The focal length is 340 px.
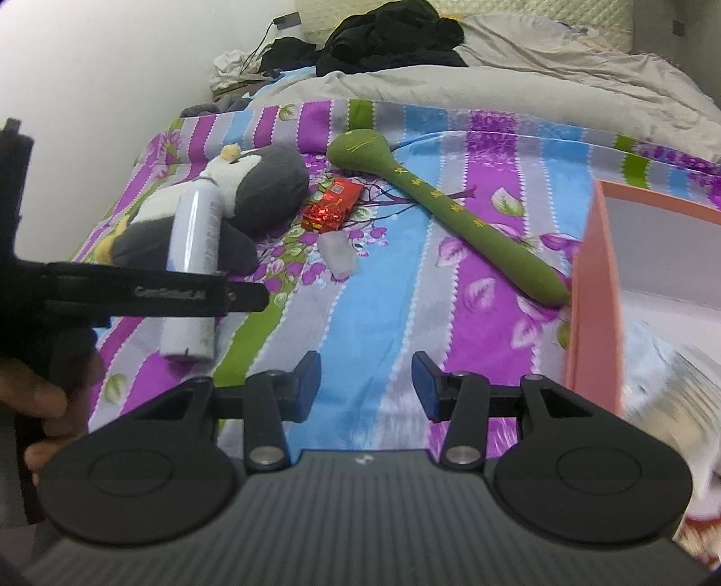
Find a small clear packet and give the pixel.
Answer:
(335, 254)

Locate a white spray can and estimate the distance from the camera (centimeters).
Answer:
(194, 252), 32.4 centimeters

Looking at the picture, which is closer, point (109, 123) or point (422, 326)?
point (422, 326)

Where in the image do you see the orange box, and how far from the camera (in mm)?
[594, 288], 192 mm

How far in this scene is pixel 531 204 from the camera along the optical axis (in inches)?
14.80

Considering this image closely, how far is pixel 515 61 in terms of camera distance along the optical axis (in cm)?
66.9

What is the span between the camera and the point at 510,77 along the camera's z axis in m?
0.49

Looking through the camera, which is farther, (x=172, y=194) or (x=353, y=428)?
(x=172, y=194)

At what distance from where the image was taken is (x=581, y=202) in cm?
36.3

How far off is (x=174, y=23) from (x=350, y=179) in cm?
160.8

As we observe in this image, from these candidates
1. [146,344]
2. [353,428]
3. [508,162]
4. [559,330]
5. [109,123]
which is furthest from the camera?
[109,123]

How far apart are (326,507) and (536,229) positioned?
37.9 cm

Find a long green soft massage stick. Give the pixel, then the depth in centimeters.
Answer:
[450,211], 36.8 centimeters

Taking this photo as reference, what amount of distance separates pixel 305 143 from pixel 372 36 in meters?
0.49

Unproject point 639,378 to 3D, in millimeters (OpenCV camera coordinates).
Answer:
(227, 81, 199)

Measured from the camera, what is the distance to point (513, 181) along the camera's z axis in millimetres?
406

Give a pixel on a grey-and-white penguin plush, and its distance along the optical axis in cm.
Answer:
[266,189], 39.2 cm

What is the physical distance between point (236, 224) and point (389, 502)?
0.40 meters

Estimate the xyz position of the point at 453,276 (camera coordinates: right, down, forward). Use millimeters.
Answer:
(88, -5, 329)

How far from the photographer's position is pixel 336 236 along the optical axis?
15.31 inches

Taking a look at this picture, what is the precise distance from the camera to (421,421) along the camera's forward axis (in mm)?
234

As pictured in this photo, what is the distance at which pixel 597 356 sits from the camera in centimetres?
15.4

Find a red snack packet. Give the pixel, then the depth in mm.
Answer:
(333, 205), 430 mm
